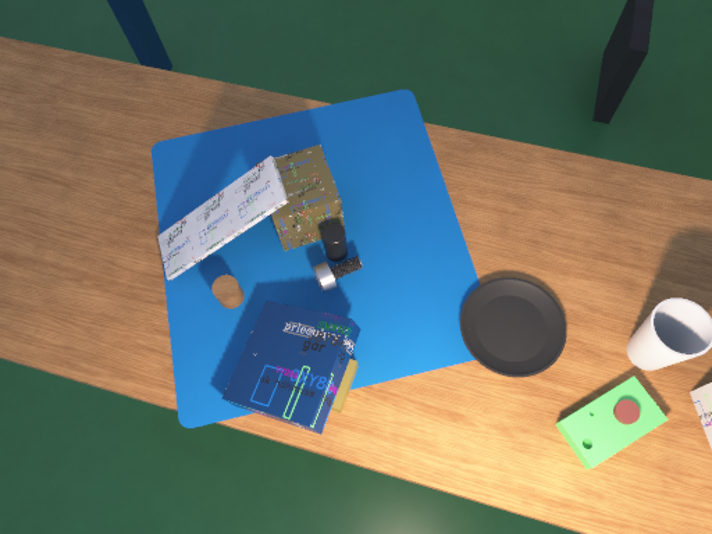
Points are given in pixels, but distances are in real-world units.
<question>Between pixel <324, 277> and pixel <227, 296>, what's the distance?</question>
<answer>0.13 m.</answer>
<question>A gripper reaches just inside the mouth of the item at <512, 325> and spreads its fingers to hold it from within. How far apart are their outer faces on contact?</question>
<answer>0.13 m.</answer>
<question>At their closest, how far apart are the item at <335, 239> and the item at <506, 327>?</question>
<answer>0.17 m.</answer>
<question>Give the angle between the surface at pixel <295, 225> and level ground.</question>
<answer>90°.</answer>
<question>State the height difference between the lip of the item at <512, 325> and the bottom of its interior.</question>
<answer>0.01 m.</answer>
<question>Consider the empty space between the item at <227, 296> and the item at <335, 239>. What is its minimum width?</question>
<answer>0.12 m.</answer>
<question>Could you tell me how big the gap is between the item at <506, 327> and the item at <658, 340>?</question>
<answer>0.08 m.</answer>
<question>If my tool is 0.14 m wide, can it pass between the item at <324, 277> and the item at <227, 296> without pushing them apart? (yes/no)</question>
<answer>No.</answer>
